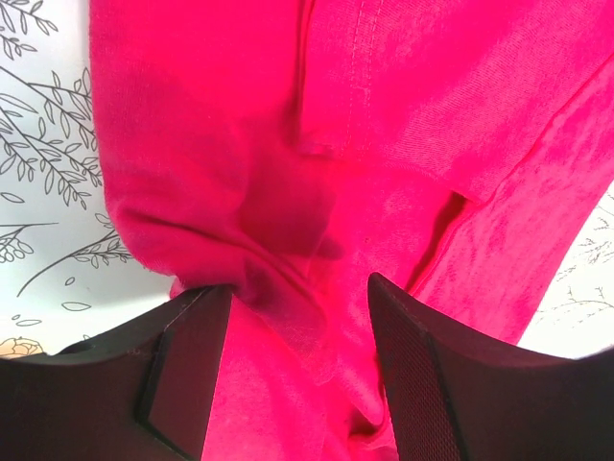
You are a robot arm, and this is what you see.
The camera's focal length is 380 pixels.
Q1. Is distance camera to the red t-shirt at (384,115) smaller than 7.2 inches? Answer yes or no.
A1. yes

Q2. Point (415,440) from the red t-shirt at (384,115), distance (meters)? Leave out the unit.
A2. 0.103

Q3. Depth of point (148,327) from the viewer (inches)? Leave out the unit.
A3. 3.4

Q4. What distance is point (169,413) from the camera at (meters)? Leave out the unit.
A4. 0.083

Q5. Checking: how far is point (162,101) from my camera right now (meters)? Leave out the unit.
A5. 0.110

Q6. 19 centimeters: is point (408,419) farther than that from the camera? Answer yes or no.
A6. no

